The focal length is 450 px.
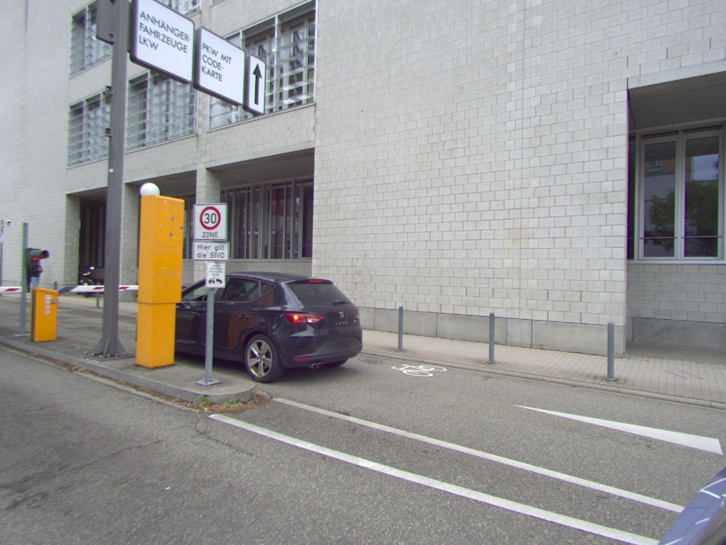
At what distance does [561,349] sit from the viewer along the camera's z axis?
8.90 meters

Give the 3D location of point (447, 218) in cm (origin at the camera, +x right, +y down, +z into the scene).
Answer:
(190, -118, 1035)

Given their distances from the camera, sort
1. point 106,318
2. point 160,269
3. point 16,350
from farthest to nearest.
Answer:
point 16,350, point 106,318, point 160,269

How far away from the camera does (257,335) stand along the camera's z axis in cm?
605

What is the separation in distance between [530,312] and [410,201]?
11.9 feet

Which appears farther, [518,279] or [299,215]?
[299,215]

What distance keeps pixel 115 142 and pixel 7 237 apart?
25.0 metres

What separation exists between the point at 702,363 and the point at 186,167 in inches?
603

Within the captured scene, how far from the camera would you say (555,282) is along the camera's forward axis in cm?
909

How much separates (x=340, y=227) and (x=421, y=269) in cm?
261

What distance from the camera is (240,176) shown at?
16.7 metres

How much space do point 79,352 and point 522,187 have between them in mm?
8542

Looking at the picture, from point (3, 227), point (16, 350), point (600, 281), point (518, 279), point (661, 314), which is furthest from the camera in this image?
point (3, 227)

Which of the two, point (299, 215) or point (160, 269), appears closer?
point (160, 269)

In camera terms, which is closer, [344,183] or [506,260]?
[506,260]

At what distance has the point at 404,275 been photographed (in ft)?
35.9

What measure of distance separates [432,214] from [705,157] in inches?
387

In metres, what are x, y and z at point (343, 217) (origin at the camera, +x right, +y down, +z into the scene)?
(-0.51, -1.39, 11.97)

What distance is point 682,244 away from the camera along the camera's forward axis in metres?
10.4

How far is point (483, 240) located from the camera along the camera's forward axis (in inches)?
390

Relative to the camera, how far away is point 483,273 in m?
9.88

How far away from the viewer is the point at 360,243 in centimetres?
1167

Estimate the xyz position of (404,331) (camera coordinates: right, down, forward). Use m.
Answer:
(0.98, 1.35, 10.91)
